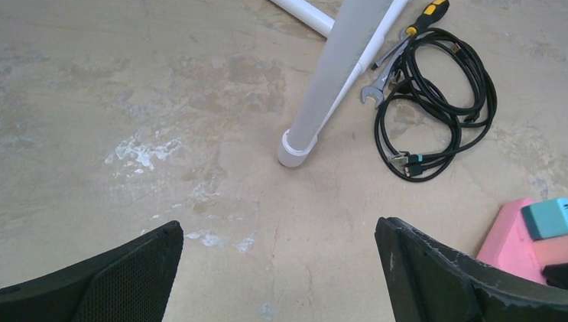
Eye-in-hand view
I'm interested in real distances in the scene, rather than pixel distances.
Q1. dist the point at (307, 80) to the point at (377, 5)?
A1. 10.6in

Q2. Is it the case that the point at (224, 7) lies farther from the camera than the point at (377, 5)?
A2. Yes

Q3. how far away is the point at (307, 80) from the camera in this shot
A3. 17.3in

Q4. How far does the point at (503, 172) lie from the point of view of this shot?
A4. 17.7in

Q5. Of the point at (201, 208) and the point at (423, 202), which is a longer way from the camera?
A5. The point at (423, 202)

